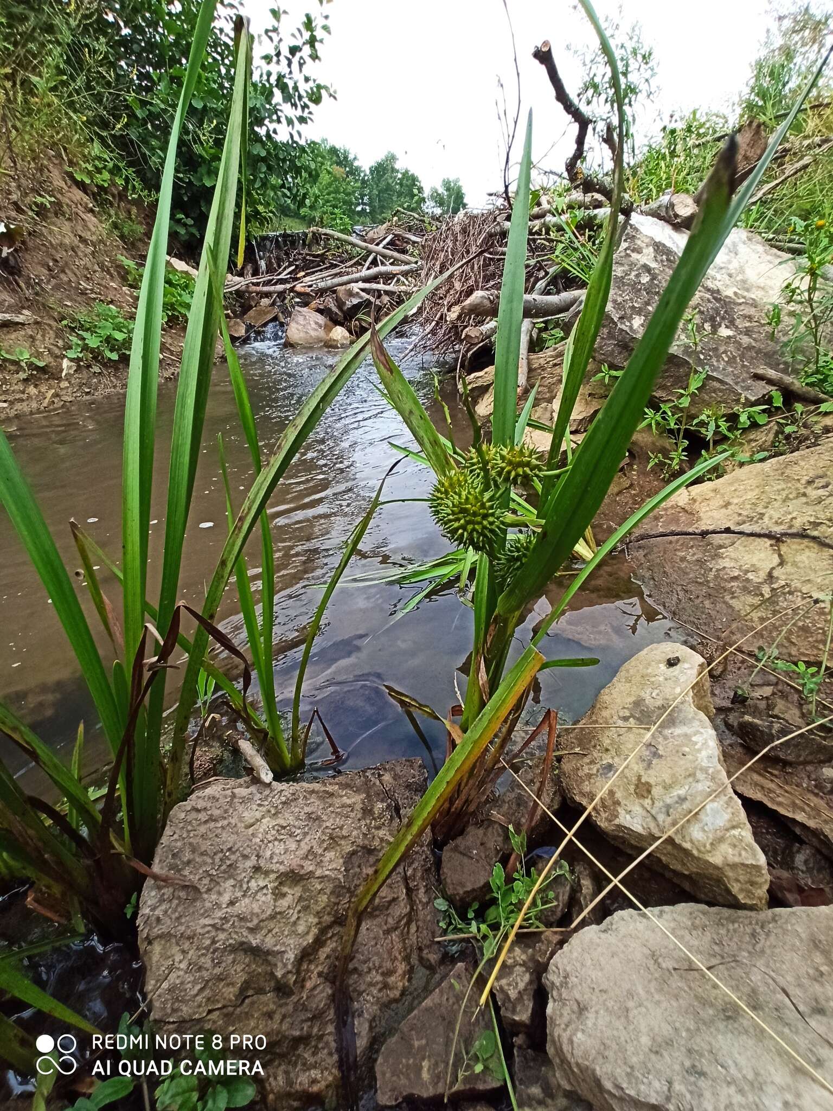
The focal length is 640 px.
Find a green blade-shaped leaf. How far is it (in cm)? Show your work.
Position in the image: (193, 432)
Opposite edges: (140, 852), (240, 32)
Size in the image = √((240 − 140)² + (852 − 32)²) = 826 px
Actual size ≈ 59.1 cm
Depth = focal length × actual size ÷ size in the image = 640 × 59.1 ÷ 826 = 45.8 cm
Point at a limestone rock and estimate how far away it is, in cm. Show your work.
Position in the image: (667, 777)
Opposite edges: (619, 670), (728, 904)
Size in the image = √((728 − 619)² + (904 − 670)²) = 258 px
Actual size ≈ 21.2 cm
Depth = focal length × actual size ÷ size in the image = 640 × 21.2 ÷ 258 = 52.6 cm
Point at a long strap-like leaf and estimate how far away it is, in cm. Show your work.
Position in the image: (262, 499)
Opposite edges: (169, 810), (462, 259)
Size in the image = √((462 − 169)² + (810 − 259)²) = 624 px
Actual size ≈ 44.3 cm
Depth = focal length × actual size ÷ size in the image = 640 × 44.3 ÷ 624 = 45.4 cm
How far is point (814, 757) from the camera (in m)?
0.570
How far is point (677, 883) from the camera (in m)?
0.504
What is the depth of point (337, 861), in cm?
49.9
